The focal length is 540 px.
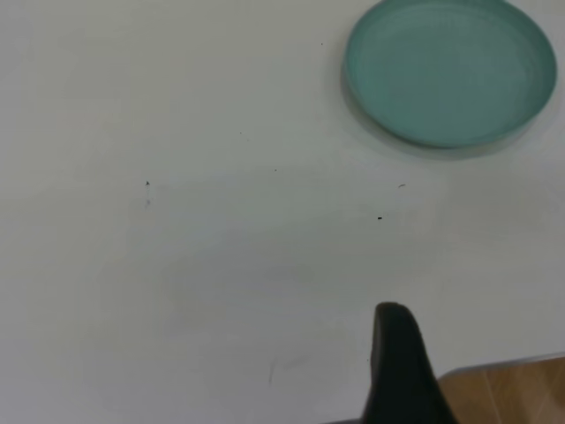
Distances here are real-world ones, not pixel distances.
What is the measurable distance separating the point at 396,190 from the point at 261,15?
0.819ft

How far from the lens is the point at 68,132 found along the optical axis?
52.6 cm

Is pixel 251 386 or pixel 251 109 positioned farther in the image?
pixel 251 109

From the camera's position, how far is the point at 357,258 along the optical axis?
460mm

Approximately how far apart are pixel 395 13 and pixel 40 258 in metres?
0.41

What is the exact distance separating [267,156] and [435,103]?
0.17 meters

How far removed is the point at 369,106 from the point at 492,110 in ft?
0.38

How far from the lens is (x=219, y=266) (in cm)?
46.1

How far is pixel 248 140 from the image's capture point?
1.691 feet

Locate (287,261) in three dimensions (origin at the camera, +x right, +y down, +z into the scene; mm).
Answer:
(-1, 36, 461)

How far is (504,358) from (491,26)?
1.087 feet

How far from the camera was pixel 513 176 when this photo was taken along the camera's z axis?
489 mm

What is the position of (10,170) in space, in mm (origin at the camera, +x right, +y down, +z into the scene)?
(-260, -45, 510)

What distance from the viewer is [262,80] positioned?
54.6cm

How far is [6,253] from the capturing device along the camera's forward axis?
47.4 cm

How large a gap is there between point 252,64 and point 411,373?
49.9 cm

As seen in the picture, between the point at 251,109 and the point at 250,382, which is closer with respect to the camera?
the point at 250,382

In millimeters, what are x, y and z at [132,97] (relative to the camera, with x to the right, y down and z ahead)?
(-155, -121, 542)

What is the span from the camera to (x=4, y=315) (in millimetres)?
449

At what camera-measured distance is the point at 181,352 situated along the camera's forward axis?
43.1cm

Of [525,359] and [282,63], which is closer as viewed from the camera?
[525,359]
